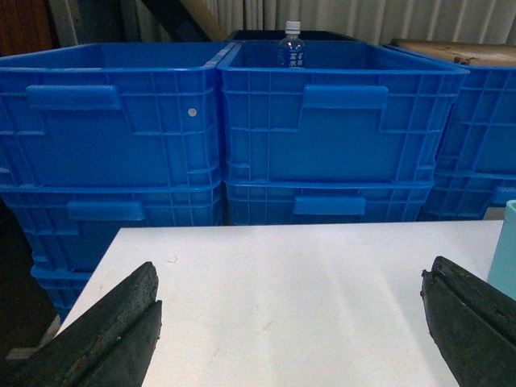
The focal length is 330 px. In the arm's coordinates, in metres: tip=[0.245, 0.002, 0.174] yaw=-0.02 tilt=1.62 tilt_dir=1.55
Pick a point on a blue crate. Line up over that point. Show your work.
Blue crate: at (359, 116)
Where the gripper would land: below the picture
Offset right in the picture ≈ 0.119 m
Offset up in the picture ≈ 0.352 m
Picture right, in the arm's axes = (cos(yaw), sin(yaw)) = (cos(-0.02), sin(-0.02)) = (1.000, -0.020)
Picture up, in the arm's axes = (-sin(yaw), cos(yaw)) = (0.020, 1.000)
Move = offset right × picture right + offset up × picture up = 0.119 × (1.000, -0.020) + 0.352 × (0.020, 1.000) = (0.126, 0.350) m
Goal = tip + move = (0.245, 0.002) + (0.126, 0.350) = (0.371, 0.352) m
Distance to move = √(0.126² + 0.350²) = 0.372 m
Lined up already (within 0.02 m)? 0.372 ≥ 0.02, so no
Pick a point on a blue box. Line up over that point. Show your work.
Blue box: at (255, 203)
Where the gripper would land: below the picture
Offset right in the picture ≈ -0.021 m
Offset up in the picture ≈ 0.358 m
Picture right, in the arm's axes = (cos(yaw), sin(yaw)) = (cos(-0.02), sin(-0.02)) = (1.000, -0.020)
Picture up, in the arm's axes = (-sin(yaw), cos(yaw)) = (0.020, 1.000)
Move = offset right × picture right + offset up × picture up = -0.021 × (1.000, -0.020) + 0.358 × (0.020, 1.000) = (-0.014, 0.358) m
Goal = tip + move = (0.245, 0.002) + (-0.014, 0.358) = (0.231, 0.360) m
Distance to move = √((-0.014)² + 0.358²) = 0.358 m
Lined up already (within 0.02 m)? 0.358 ≥ 0.02, so no
